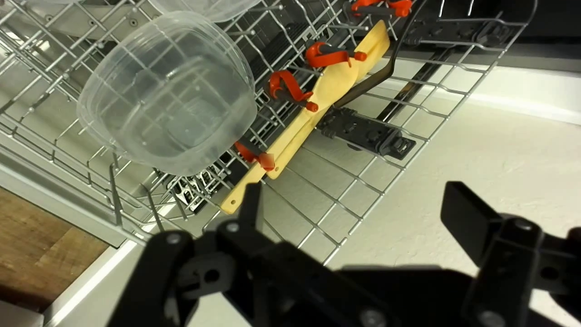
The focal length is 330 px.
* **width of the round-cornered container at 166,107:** 16.6 cm
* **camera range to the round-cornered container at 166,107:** 33.7 cm
